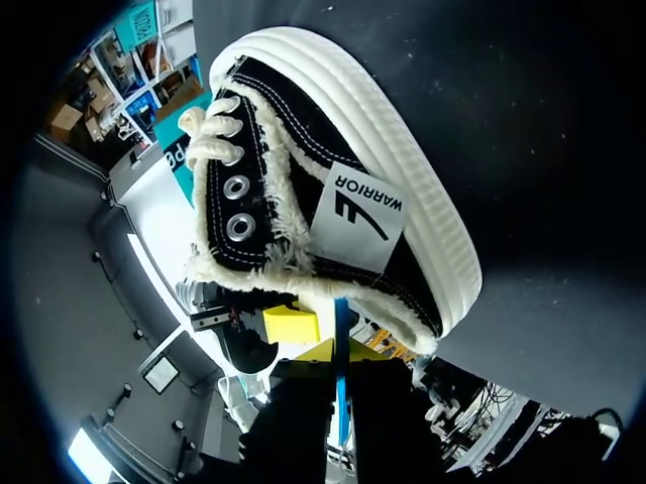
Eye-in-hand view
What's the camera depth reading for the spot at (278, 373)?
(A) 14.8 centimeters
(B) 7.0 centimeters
B
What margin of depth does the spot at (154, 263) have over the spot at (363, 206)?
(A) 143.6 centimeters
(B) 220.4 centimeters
B
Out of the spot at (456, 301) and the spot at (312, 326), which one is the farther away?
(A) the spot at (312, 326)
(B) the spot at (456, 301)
A
